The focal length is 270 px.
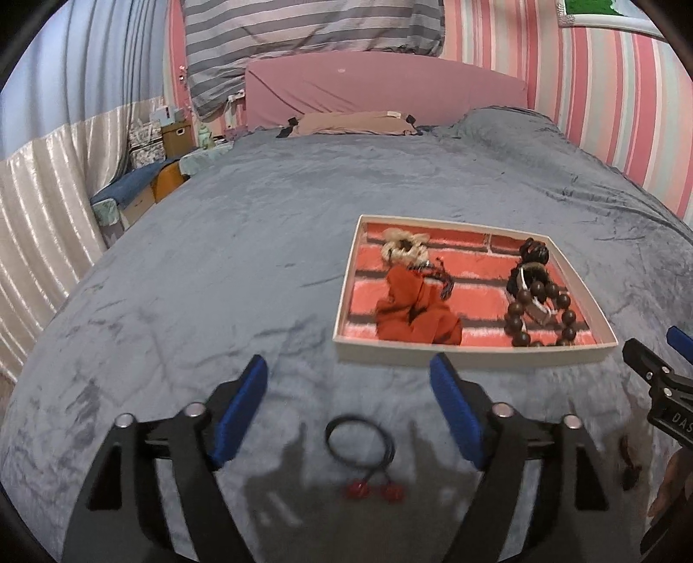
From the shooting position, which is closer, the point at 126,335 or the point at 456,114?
the point at 126,335

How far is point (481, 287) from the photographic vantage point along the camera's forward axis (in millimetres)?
316

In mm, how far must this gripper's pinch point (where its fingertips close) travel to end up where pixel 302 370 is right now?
118

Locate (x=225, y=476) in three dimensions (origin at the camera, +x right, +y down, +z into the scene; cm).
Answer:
(-9.4, 14.8, 15.0)

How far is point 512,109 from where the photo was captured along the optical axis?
121.0 cm

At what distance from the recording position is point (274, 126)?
58.88 inches

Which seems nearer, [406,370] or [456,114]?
[406,370]

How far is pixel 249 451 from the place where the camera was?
0.555 feet

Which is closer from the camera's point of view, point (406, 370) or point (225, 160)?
point (406, 370)

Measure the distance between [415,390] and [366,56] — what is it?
1.869 meters

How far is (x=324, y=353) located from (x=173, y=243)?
37.7cm

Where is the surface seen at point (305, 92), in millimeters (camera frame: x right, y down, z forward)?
(-271, -1234, 1377)

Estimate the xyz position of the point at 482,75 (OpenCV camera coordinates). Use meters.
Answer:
(0.939, -1.453, 1.245)

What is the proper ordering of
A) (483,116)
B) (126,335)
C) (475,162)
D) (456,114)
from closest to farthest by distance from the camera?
(126,335)
(475,162)
(483,116)
(456,114)

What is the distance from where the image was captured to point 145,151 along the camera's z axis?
1.262 m

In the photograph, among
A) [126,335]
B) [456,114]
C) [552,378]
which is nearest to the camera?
[552,378]

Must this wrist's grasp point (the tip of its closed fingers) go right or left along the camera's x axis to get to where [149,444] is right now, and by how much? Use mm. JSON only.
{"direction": "left", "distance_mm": 63}

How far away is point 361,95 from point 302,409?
1.766 metres

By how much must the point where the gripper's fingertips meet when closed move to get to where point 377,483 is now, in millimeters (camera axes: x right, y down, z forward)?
(22, 109, 22)

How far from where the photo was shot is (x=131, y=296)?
305 millimetres

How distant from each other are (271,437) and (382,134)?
1376 millimetres

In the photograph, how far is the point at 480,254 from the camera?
374 millimetres

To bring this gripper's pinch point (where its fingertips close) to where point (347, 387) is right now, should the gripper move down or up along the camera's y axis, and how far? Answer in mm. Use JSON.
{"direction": "down", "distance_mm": 55}

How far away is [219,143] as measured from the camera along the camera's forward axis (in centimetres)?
154.6

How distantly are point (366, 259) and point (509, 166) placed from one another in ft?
2.958

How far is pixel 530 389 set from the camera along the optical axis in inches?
7.71

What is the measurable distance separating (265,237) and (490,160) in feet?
3.206
